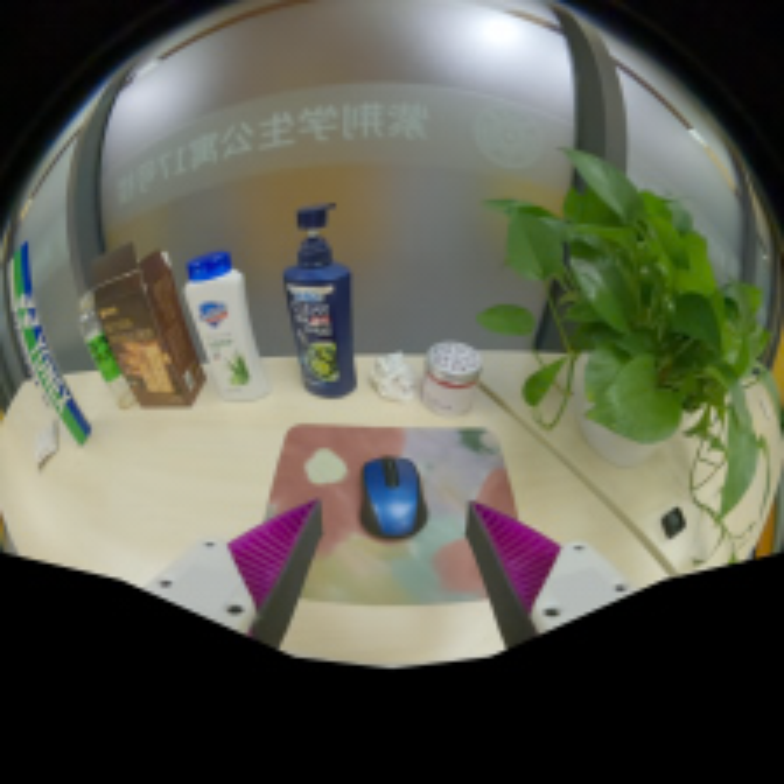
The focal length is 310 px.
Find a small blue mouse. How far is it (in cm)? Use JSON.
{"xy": [393, 502], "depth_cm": 25.8}
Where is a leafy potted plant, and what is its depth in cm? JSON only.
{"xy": [624, 253], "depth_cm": 19.3}
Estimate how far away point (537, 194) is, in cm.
39.2
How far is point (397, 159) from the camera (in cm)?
36.0
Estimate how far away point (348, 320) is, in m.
0.339
